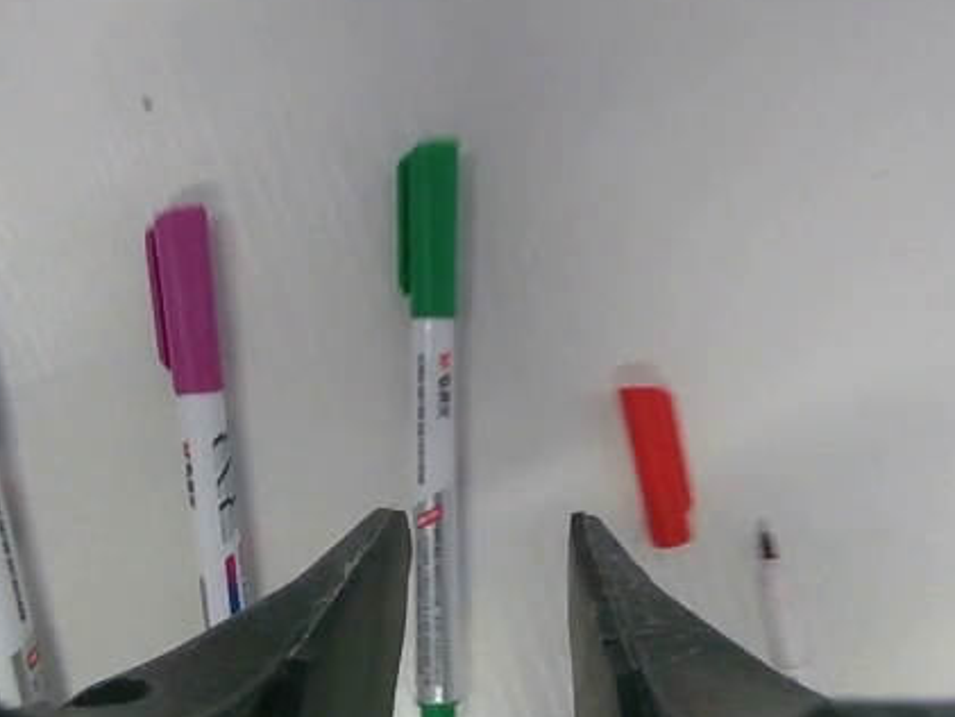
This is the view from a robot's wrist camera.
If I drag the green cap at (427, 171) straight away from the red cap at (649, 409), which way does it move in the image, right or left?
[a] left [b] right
a
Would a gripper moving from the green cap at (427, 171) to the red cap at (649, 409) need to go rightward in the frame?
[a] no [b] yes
b
